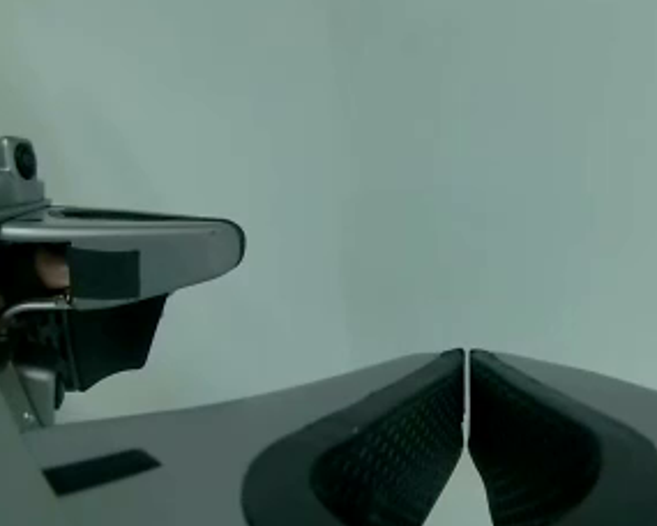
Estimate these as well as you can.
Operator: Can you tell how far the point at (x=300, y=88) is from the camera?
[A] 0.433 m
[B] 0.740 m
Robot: B
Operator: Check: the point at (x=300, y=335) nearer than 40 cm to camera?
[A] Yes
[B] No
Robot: B
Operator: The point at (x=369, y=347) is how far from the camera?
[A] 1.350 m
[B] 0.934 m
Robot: B
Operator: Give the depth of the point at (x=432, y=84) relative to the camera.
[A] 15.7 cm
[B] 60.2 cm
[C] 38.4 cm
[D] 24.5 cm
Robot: B
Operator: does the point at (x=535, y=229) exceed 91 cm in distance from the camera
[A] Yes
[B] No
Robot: B
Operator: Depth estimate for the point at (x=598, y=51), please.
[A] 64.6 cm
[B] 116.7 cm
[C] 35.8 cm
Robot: C
